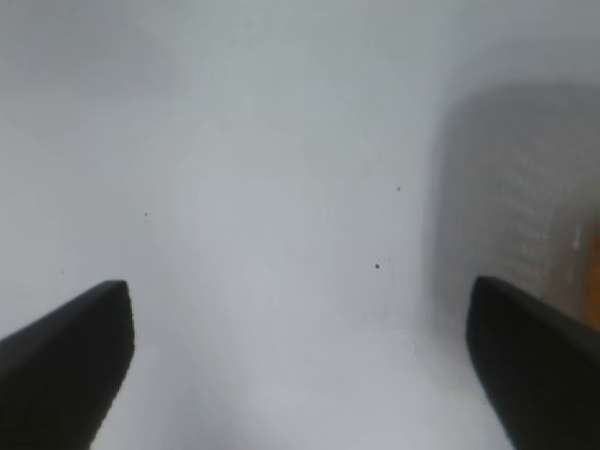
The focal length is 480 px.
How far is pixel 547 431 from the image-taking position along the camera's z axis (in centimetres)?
9.1

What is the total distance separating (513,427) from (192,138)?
0.24 metres

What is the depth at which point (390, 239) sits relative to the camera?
30.3 centimetres

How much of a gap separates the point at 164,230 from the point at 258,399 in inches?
5.22

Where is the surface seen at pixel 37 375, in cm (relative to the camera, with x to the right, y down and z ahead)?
(-4.6, 2.8, 8.3)

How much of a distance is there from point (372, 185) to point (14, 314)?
25.1 centimetres

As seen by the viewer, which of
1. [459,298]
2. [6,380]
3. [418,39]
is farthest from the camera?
[459,298]

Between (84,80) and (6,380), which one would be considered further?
(84,80)

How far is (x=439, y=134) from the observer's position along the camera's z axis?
11.32 inches

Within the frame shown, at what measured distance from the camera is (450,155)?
29.0 cm

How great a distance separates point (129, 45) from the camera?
28.2 cm

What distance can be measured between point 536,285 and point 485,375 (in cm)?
21.4

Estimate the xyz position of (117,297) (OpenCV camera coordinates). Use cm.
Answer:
(-4.5, 2.0, 11.6)

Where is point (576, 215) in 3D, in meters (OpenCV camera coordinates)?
(0.164, 0.002, 0.296)

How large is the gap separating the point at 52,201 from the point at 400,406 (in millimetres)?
264

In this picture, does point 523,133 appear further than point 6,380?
Yes

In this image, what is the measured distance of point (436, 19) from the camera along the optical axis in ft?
0.89

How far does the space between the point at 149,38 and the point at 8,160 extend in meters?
0.12

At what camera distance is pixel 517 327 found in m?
0.10

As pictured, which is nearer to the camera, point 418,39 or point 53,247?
point 418,39

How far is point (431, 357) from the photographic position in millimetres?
321

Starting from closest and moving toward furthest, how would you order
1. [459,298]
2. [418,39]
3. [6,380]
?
1. [6,380]
2. [418,39]
3. [459,298]

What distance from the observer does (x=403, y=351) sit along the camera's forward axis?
320 mm
